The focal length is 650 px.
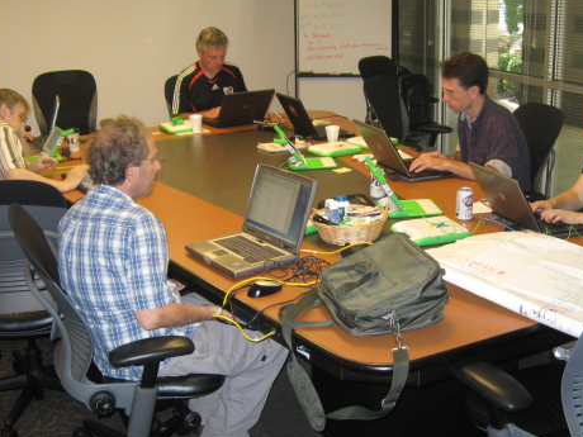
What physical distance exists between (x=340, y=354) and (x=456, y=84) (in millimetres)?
1937

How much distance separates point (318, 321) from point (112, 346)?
0.64 metres

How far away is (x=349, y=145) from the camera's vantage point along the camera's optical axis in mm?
3651

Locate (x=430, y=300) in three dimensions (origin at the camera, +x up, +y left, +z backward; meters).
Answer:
(-0.21, -0.35, -1.63)

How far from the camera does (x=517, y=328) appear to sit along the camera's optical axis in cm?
164

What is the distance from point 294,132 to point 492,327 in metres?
2.68

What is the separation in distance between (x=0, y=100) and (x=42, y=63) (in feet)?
9.30

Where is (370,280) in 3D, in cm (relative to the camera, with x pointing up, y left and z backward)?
(-16, -21, -172)

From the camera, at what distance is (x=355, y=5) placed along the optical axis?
608 centimetres

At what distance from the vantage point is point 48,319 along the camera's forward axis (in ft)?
7.99

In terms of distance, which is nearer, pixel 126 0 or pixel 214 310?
pixel 214 310

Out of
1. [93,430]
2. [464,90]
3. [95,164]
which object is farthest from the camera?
[464,90]

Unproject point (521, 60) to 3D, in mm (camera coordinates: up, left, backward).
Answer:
(1120, -1627, -4568)

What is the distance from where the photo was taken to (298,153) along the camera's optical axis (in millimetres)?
3256

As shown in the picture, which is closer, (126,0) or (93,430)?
(93,430)

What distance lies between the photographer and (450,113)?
572 cm

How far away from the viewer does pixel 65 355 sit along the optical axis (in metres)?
2.06

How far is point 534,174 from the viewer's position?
332 cm

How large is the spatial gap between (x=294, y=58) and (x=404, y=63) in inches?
43.9

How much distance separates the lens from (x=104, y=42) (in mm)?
5842

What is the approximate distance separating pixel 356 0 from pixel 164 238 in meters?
4.78

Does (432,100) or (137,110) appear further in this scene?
(137,110)

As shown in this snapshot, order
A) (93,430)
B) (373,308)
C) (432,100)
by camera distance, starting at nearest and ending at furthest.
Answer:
(373,308), (93,430), (432,100)
